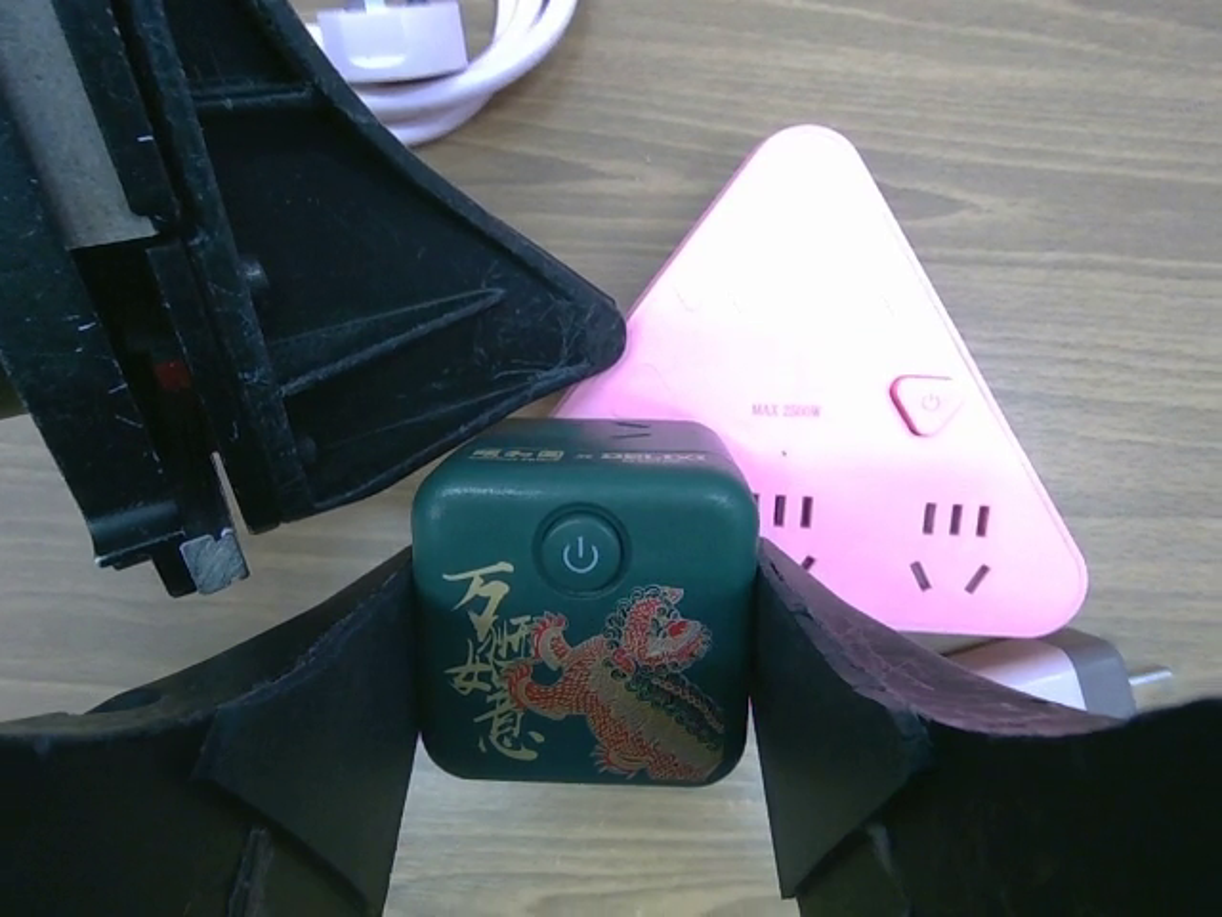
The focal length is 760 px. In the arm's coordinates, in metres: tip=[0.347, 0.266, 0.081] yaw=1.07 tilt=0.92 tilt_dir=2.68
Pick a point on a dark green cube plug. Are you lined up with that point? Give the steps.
Dark green cube plug: pixel (583, 602)
Going straight down, the gripper lands at: (587, 561)
Offset right in the image ≈ 0.002 m
Offset up in the image ≈ -0.004 m
Image right, in the arm's axes = (cos(yaw), sin(yaw)) = (cos(1.07), sin(1.07)) = (0.480, 0.877)
Image up, in the arm's axes = (-sin(yaw), cos(yaw)) = (-0.877, 0.480)
Move = offset right * image right + offset up * image up = 0.002 * (0.480, 0.877) + (-0.004) * (-0.877, 0.480) = (0.004, 0.000) m
Goal = tip + move = (0.347, 0.266) + (0.004, 0.000) = (0.351, 0.266) m
Length of the move = sqrt(0.004^2 + 0.000^2) = 0.004 m
Lined up (within 0.02 m)? 0.004 < 0.02, so yes
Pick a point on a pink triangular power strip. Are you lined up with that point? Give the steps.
Pink triangular power strip: pixel (841, 365)
Going straight down, the gripper lands at: (587, 561)
Offset right in the image ≈ 0.054 m
Offset up in the image ≈ 0.040 m
Image right, in the arm's axes = (cos(yaw), sin(yaw)) = (cos(1.07), sin(1.07)) = (0.480, 0.877)
Image up, in the arm's axes = (-sin(yaw), cos(yaw)) = (-0.877, 0.480)
Move = offset right * image right + offset up * image up = 0.054 * (0.480, 0.877) + 0.040 * (-0.877, 0.480) = (-0.009, 0.067) m
Goal = tip + move = (0.347, 0.266) + (-0.009, 0.067) = (0.338, 0.333) m
Length of the move = sqrt((-0.009)^2 + 0.067^2) = 0.068 m
Lined up (within 0.02 m)? 0.068 >= 0.02, so no
